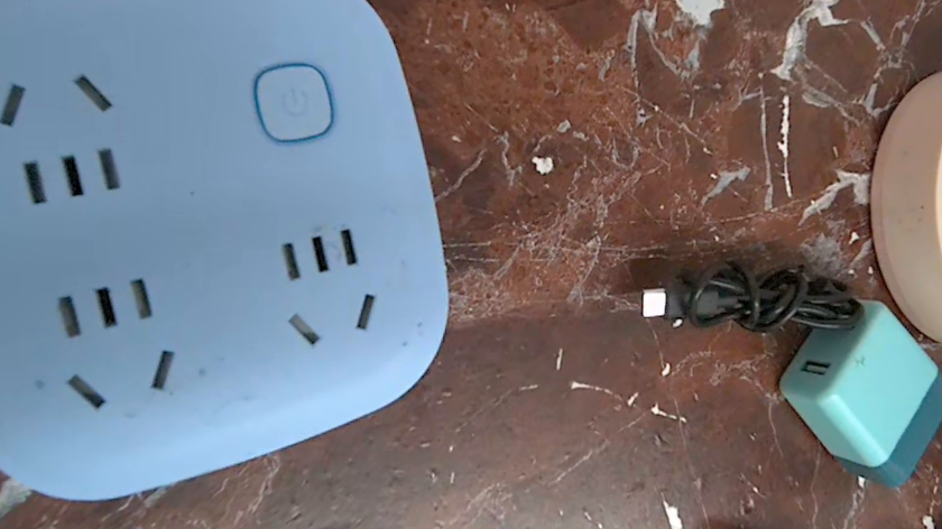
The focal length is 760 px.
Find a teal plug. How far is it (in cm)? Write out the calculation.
Location: (868, 392)
Opposite edges: (819, 439), (925, 353)
Apparent size = √((925 − 819)² + (439 − 353)²) = 136 px
Actual size ≈ 4.5 cm
Depth = focal length × actual size ÷ apparent size = 760 × 4.5 ÷ 136 = 25.1 cm
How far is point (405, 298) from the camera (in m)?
0.17
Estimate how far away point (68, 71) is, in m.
0.15
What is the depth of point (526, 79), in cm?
22.1
